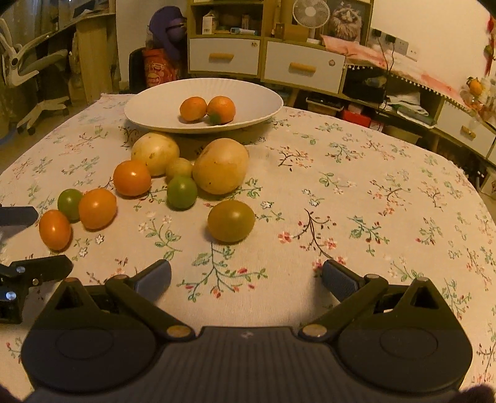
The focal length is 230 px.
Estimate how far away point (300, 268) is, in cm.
15.0
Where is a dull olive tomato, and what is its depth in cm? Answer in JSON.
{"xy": [231, 221], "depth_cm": 15.0}
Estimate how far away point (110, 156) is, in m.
0.244
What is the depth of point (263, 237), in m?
0.167
